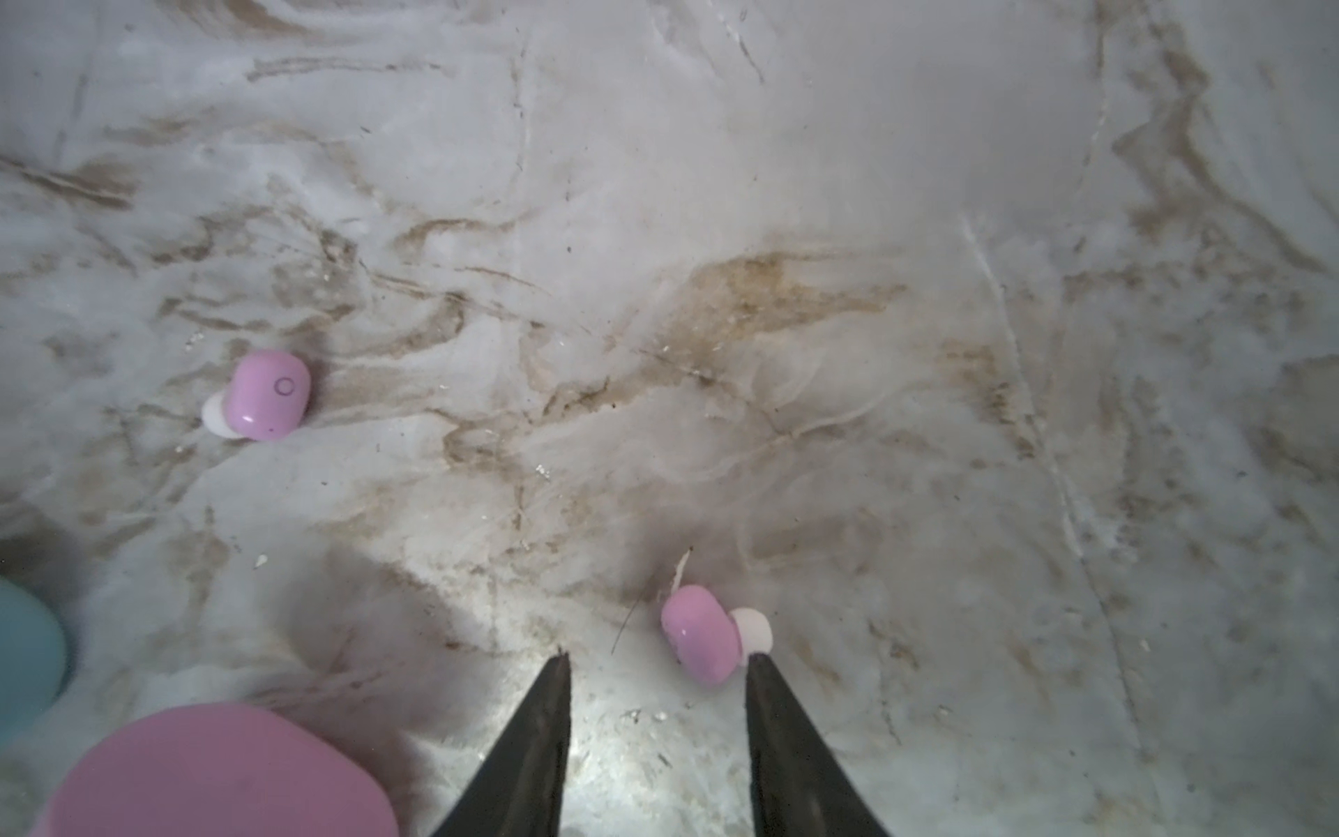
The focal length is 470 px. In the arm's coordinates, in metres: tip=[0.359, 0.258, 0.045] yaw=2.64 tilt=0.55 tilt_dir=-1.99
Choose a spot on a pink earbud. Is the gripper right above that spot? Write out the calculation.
Pink earbud: at (258, 411)
Spot straight below the gripper: (659, 630)
Offset right in the picture ≈ -0.096 m
Offset up in the picture ≈ 0.053 m
Picture right, in the arm's axes = (cos(yaw), sin(yaw)) = (cos(2.64), sin(2.64)) = (-0.877, 0.481)
Picture up, in the arm's axes = (-sin(yaw), cos(yaw)) = (-0.481, -0.877)
Move = offset right · picture right + offset up · picture up = -0.096 · (-0.877, 0.481) + 0.053 · (-0.481, -0.877) = (0.059, -0.093) m
New position = tip + move = (0.359, 0.258) + (0.059, -0.093) = (0.418, 0.165) m
Distance to move = √(0.059² + (-0.093)²) = 0.110 m
Lined up (within 0.02 m)? 0.110 ≥ 0.02, so no
